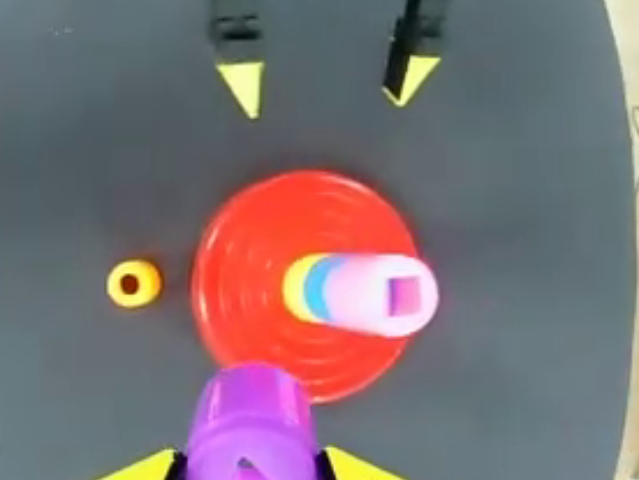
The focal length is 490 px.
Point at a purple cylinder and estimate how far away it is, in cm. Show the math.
Position in the image: (255, 446)
Endpoints: (188, 455), (316, 455)
Apparent size = 316 - 188 = 128 px
Physical size ≈ 2.8 cm
Distance = focal length · physical size / apparent size = 490 · 2.8 / 128 = 10.7 cm
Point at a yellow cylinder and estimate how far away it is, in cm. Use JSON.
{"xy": [137, 281], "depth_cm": 31.2}
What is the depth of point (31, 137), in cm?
33.8
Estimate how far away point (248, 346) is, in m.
0.339
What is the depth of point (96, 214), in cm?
34.6
